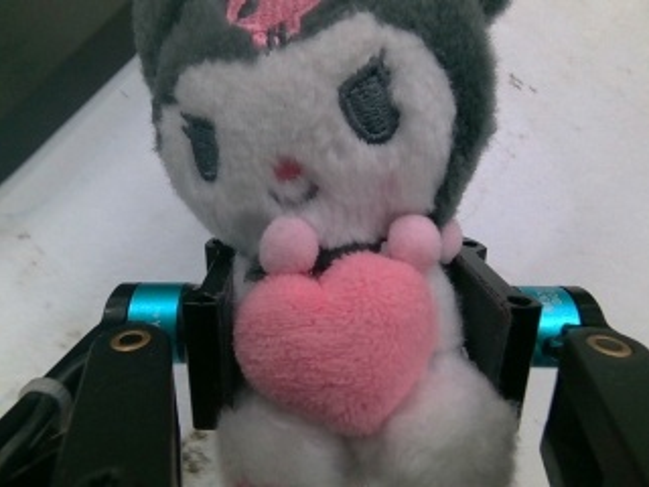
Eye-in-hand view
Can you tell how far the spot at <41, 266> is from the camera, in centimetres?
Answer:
19.5 cm
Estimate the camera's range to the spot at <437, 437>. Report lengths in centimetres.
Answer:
6.8 cm
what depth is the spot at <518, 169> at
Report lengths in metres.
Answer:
0.224 m
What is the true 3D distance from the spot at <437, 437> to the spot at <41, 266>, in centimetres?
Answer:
19.6 cm
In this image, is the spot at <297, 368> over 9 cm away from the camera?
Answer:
no
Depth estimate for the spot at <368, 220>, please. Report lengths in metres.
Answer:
0.074 m
